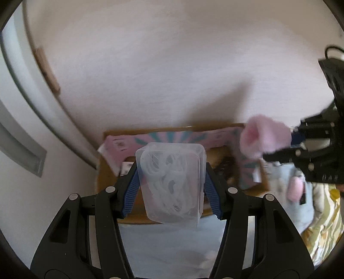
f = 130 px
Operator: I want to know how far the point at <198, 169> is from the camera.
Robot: It's roughly 10.2cm from the lens.
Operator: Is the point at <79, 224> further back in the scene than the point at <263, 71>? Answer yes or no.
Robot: no
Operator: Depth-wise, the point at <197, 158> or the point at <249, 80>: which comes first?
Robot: the point at <197, 158>
